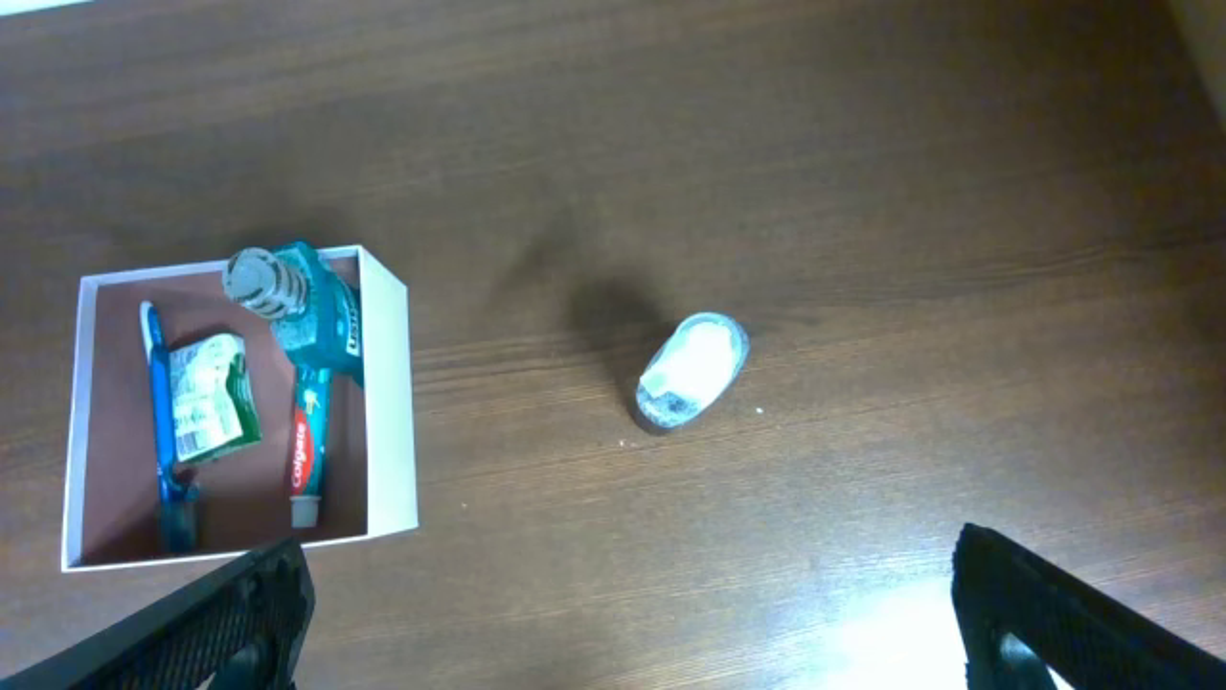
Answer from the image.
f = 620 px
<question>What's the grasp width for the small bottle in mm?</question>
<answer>43 mm</answer>
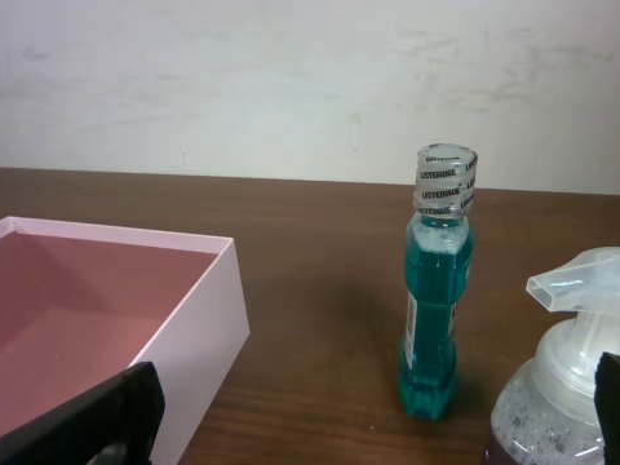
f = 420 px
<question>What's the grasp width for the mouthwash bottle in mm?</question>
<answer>33 mm</answer>
